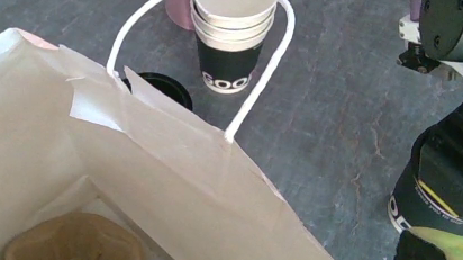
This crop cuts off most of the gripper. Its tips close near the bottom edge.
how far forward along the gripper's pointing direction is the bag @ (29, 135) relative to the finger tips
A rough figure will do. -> 0.20 metres
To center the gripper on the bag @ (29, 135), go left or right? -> Left
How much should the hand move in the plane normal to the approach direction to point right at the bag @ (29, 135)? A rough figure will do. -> 0.11 metres to the left / 0.10 metres down
